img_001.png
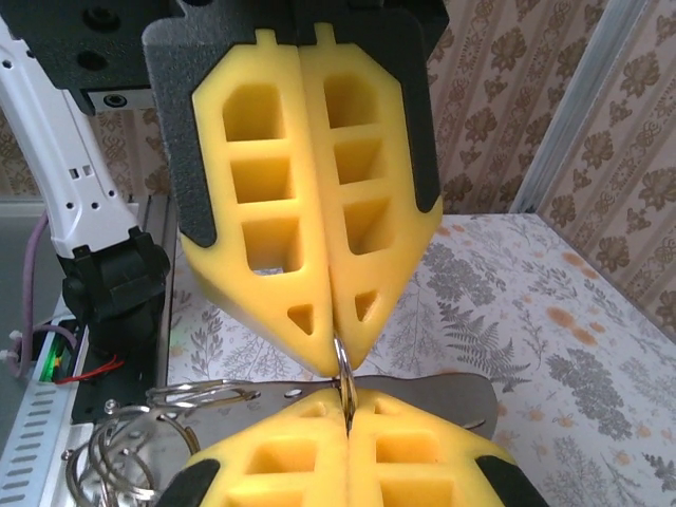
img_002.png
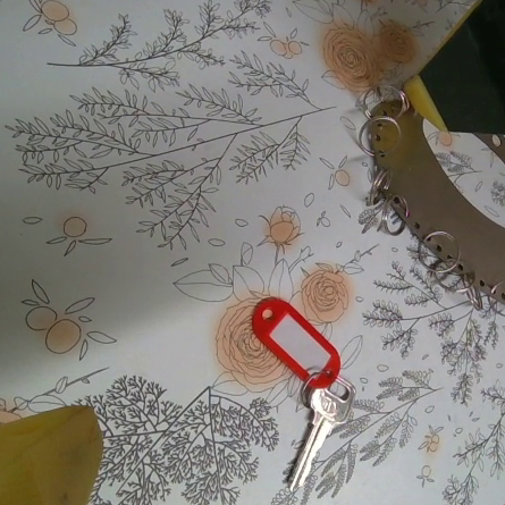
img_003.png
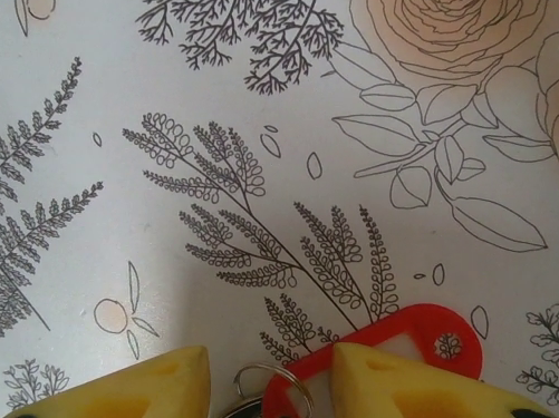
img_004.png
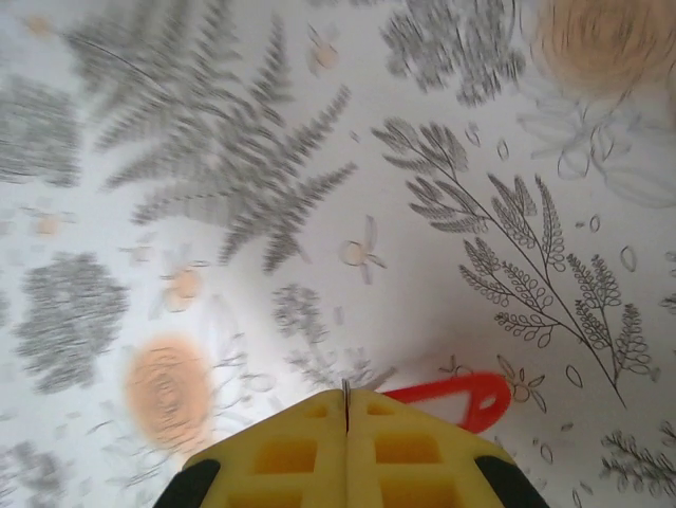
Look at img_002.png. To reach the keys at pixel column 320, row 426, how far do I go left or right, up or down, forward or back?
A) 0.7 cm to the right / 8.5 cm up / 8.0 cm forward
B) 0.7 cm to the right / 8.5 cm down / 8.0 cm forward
B)
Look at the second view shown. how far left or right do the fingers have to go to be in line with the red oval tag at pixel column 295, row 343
0.5 cm to the left
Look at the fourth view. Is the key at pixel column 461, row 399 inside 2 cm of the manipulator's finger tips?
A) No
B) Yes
A)
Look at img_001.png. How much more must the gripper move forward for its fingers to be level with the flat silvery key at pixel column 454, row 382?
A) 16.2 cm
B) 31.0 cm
B)
